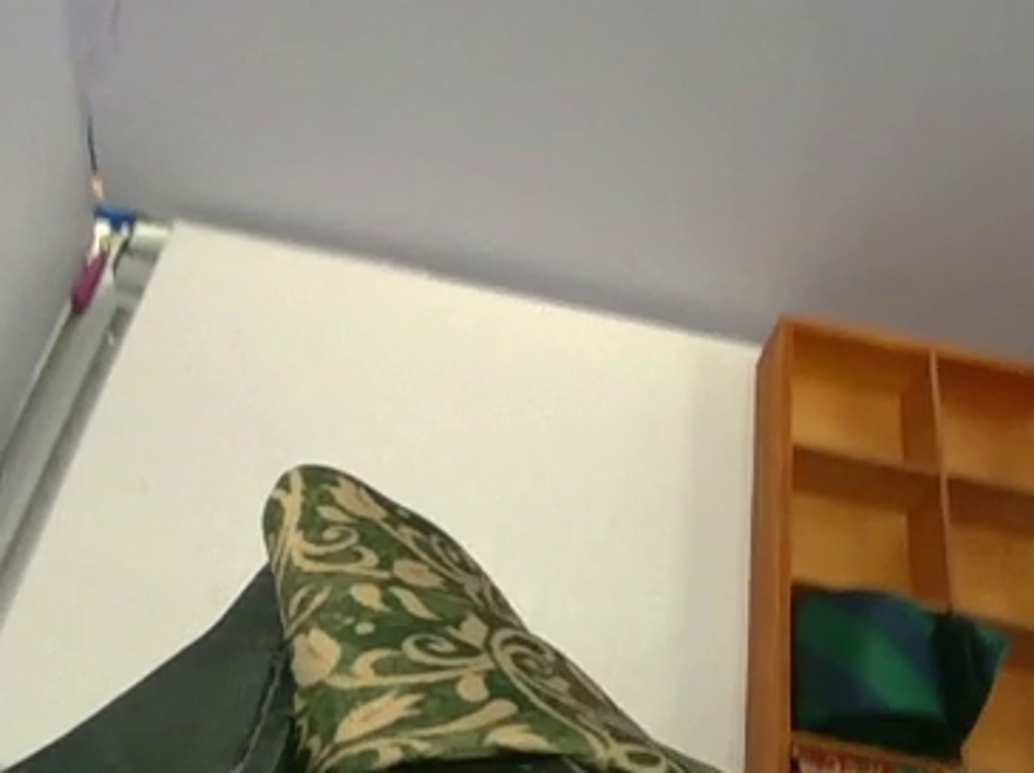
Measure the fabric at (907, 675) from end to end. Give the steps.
Physical size ≈ 8.7 cm
Opposite edges: (795, 649), (988, 695)
Size in pixels = √((988 − 795)² + (695 − 649)²) = 198 px
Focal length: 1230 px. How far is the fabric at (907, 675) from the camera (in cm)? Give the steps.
Distance from the camera = focal length × physical size ÷ size in pixels = 1230 × 8.7 ÷ 198 = 54.0 cm
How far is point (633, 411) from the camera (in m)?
0.723
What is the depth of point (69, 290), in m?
0.770
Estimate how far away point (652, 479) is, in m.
0.698
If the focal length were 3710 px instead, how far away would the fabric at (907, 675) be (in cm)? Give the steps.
Distance from the camera = focal length × physical size ÷ size in pixels = 3710 × 8.7 ÷ 198 = 163.0 cm
